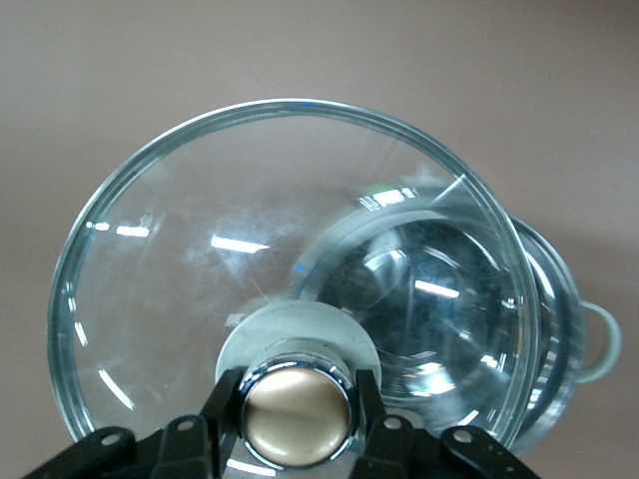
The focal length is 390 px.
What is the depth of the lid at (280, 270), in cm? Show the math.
Physical span ≈ 23.2 cm
Endpoints: (57, 267), (530, 274)
Span in the image = √((530 - 57)² + (274 - 267)²) = 473 px
Distance = focal length × physical span / span in the image = 390 × 23.2 / 473 = 19.1 cm
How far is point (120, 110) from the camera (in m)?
0.408
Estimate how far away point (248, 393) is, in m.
0.137
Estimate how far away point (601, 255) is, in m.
0.410
